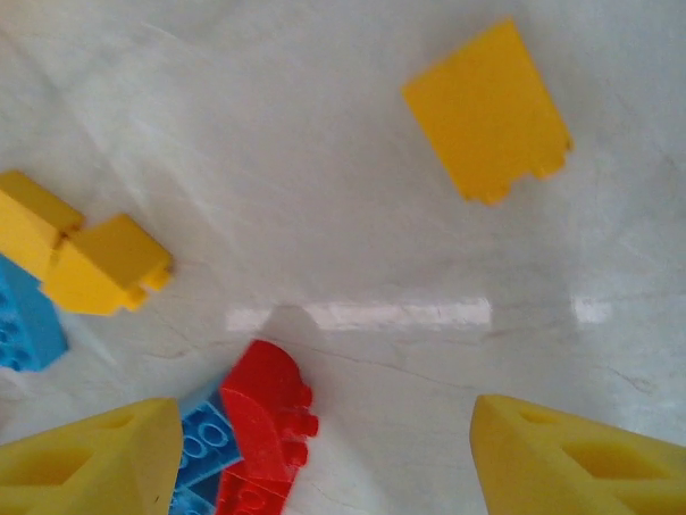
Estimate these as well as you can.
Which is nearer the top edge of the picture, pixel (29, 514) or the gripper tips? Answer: The gripper tips
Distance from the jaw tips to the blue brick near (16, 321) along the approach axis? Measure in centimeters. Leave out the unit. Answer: 10.2
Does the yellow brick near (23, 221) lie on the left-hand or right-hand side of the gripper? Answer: left
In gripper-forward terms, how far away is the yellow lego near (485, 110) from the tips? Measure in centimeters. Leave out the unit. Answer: 5.5
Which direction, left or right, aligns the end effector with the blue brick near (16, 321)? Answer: left
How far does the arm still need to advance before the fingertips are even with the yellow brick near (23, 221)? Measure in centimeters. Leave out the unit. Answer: 10.2
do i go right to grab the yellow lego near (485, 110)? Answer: Yes
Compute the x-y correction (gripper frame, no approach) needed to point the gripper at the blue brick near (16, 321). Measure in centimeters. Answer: left: 14.2, then down: 4.8
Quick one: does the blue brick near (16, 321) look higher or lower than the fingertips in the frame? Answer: Higher
